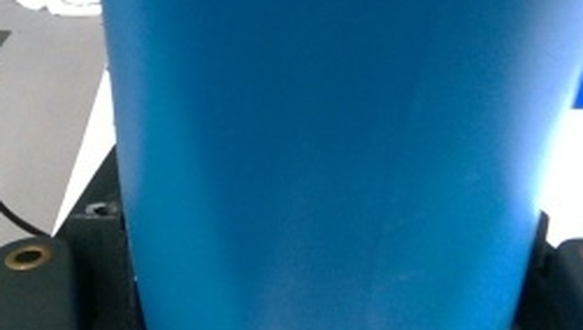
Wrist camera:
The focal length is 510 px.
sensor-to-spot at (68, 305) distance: 6.1 cm
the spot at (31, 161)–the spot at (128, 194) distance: 121.8 cm
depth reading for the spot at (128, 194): 6.3 cm
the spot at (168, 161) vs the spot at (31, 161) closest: the spot at (168, 161)
